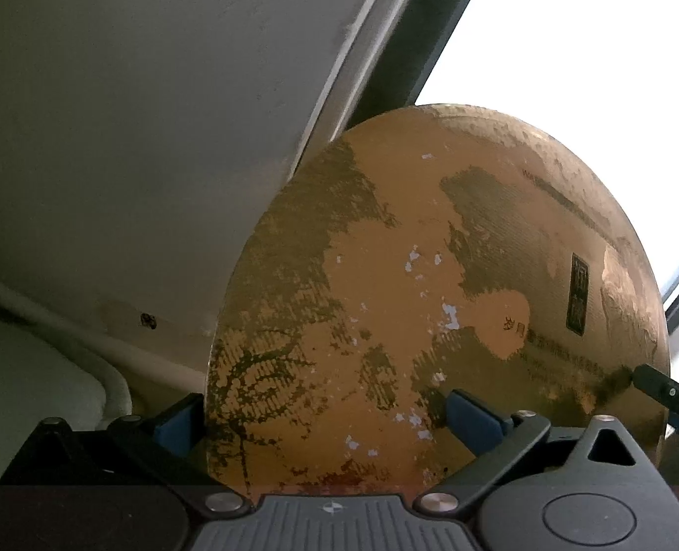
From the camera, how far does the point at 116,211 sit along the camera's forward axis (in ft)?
0.76

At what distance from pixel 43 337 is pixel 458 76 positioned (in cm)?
39.8

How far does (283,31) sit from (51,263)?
0.25 m

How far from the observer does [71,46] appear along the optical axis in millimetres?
175

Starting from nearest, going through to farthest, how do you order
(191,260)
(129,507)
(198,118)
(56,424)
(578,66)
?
(129,507) < (56,424) < (198,118) < (191,260) < (578,66)

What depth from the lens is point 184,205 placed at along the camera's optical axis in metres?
0.23

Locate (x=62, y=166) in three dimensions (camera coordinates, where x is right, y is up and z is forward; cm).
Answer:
(-21.0, 9.0, 21.4)

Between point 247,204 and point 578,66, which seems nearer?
point 247,204

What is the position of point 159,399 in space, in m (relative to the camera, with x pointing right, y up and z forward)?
(-0.115, -0.077, 0.204)

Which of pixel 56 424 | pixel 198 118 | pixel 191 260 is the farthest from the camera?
pixel 191 260

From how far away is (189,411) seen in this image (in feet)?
0.37

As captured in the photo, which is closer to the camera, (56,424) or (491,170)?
(56,424)

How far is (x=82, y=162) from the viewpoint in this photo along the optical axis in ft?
0.70

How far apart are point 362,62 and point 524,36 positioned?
0.21 meters

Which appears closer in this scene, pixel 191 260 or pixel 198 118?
pixel 198 118

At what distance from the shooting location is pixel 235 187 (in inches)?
8.95

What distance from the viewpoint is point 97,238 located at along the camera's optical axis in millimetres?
238

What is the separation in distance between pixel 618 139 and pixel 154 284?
483mm

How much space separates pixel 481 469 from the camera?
0.07 meters

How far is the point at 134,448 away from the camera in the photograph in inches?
2.80

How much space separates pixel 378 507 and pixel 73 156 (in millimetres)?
290

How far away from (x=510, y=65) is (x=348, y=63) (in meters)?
0.20

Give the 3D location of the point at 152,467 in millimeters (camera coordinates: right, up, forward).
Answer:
(-41, -41, 65)
